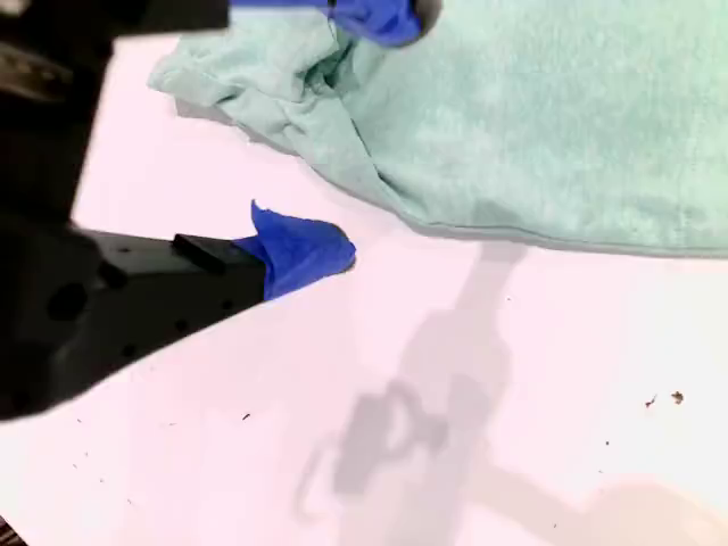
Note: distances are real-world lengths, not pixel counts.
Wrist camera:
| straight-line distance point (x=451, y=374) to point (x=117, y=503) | 22.9 centimeters |
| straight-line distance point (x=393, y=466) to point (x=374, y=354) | 4.2 centimeters |
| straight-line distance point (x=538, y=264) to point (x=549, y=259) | 0.4 centimeters |
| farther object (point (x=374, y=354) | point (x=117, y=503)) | Point (x=117, y=503) |
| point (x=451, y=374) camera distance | 15.7 centimeters |
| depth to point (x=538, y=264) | 14.4 centimeters |
